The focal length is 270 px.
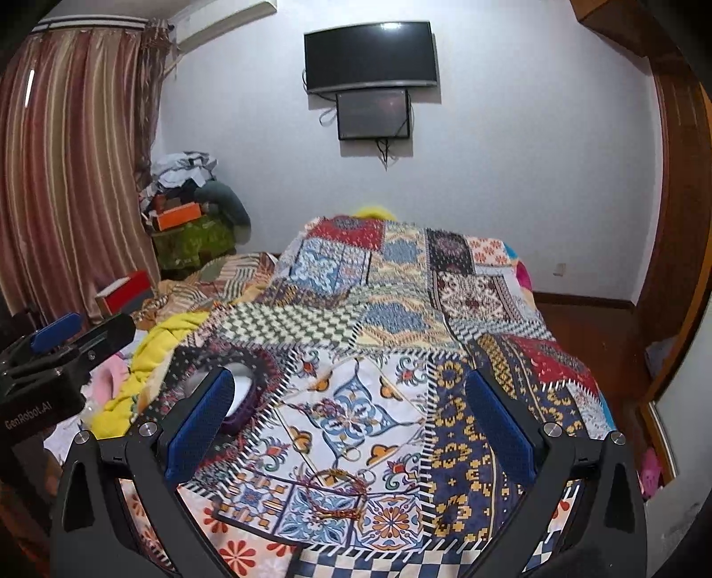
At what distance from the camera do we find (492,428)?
3.25 inches

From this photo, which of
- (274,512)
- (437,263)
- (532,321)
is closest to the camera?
(274,512)

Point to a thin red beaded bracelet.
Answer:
[335, 494]

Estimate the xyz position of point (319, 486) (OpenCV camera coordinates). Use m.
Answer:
(-0.027, 0.192, 0.226)

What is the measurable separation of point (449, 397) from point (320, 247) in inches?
23.66

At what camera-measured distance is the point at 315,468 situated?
246 millimetres

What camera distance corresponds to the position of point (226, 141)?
5.046 ft

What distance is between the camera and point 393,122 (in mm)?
1235

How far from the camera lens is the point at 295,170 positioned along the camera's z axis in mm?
1557

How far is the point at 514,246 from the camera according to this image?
56.57 inches

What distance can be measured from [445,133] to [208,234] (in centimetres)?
154.4

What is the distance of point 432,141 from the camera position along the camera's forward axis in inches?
50.69

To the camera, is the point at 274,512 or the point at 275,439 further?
the point at 275,439

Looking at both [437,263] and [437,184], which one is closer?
[437,263]

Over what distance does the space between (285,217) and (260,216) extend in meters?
0.186

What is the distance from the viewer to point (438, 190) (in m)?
1.415

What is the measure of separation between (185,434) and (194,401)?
1.5 centimetres

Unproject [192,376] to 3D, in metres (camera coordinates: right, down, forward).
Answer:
(-0.208, 0.112, 0.319)

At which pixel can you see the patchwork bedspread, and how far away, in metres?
[356, 400], 0.332 metres
